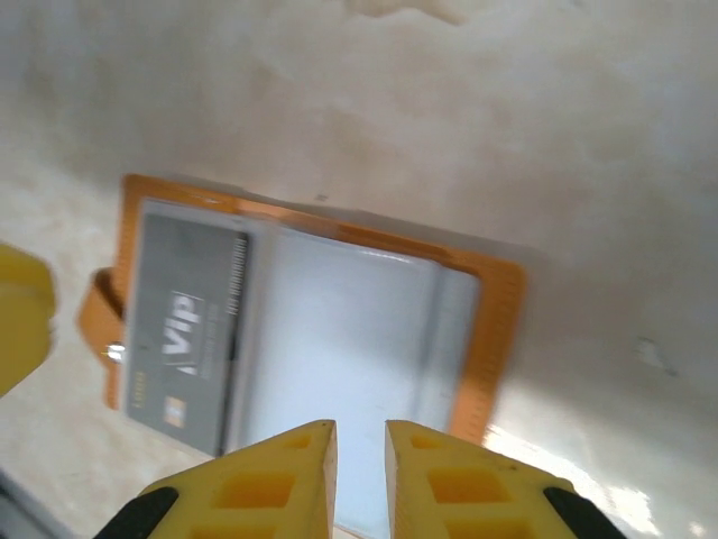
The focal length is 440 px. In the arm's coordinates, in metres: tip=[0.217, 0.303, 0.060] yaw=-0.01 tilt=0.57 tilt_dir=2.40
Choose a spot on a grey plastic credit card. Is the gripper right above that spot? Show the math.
Grey plastic credit card: at (185, 326)
Spot straight below the gripper: (419, 384)
Offset right in the picture ≈ -0.091 m
Offset up in the picture ≈ 0.009 m
Picture right, in the arm's axes = (cos(yaw), sin(yaw)) = (cos(-0.01), sin(-0.01)) = (1.000, -0.010)
Picture up, in the arm's axes = (-sin(yaw), cos(yaw)) = (0.010, 1.000)
Move = offset right × picture right + offset up × picture up = -0.091 × (1.000, -0.010) + 0.009 × (0.010, 1.000) = (-0.091, 0.010) m
New position = tip + move = (0.217, 0.303) + (-0.091, 0.010) = (0.126, 0.313) m
Length of the move = √((-0.091)² + 0.010²) = 0.092 m
Lined up (within 0.02 m)? 0.092 ≥ 0.02, so no
